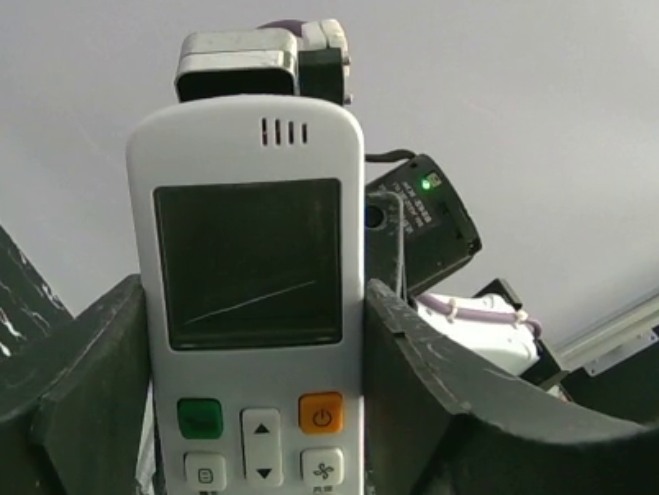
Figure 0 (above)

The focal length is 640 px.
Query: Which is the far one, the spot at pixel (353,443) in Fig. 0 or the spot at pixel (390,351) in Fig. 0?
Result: The spot at pixel (353,443) in Fig. 0.
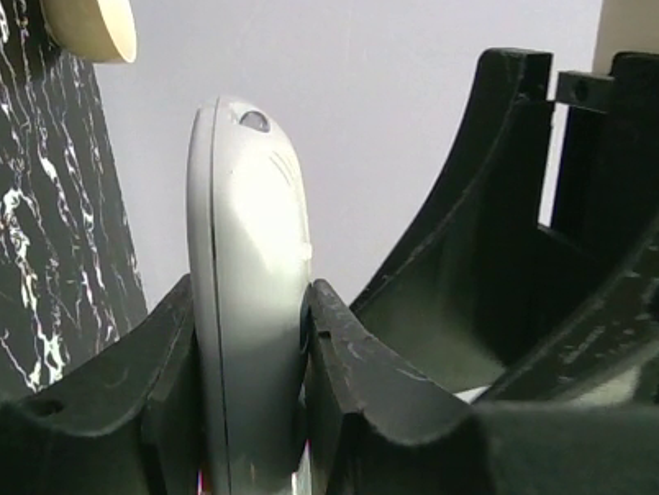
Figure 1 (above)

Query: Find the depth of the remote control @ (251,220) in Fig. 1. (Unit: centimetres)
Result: 10 cm.
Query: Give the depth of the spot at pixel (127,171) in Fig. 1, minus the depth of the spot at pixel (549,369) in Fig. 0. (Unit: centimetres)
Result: 18 cm.
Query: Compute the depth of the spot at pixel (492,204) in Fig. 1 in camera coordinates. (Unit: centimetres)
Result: 18 cm.
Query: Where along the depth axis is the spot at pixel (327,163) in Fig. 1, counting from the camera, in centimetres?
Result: 75 cm.
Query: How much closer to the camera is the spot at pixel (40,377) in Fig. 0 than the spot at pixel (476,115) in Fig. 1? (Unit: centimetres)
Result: 10 cm.
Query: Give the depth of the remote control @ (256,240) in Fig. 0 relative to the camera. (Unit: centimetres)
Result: 12 cm.
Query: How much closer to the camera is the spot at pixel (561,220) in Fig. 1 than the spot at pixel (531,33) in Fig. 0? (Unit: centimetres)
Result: 60 cm.
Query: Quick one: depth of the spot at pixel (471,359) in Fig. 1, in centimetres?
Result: 20 cm.
